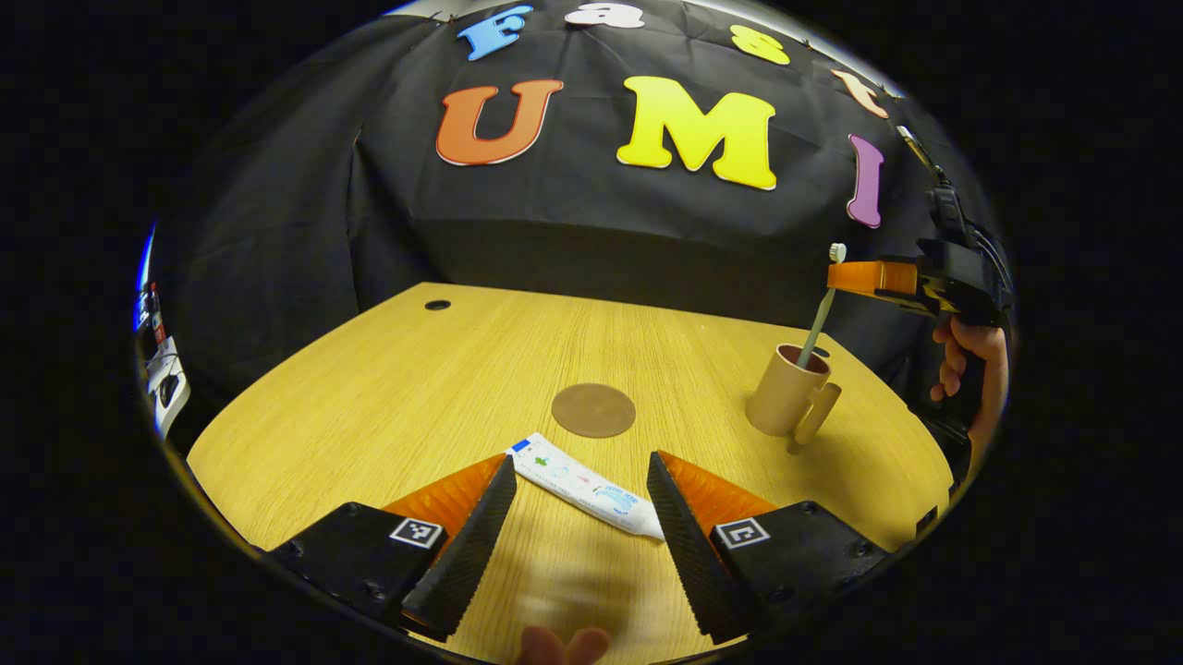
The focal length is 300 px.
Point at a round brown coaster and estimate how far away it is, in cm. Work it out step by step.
Pixel: (593, 409)
Endpoints: (551, 411), (635, 411)
Size in pixels = 635 - 551 = 84 px
Physical size ≈ 9.2 cm
Distance from the camera = focal length × physical size / size in pixels = 300 × 9.2 / 84 = 32.9 cm
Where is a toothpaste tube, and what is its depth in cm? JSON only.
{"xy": [585, 485], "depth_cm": 20.9}
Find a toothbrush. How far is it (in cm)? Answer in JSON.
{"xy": [819, 319], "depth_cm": 23.8}
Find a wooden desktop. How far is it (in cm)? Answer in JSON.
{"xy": [371, 415], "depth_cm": 25.2}
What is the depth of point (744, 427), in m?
0.299
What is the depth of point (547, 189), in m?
0.533
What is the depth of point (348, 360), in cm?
33.3
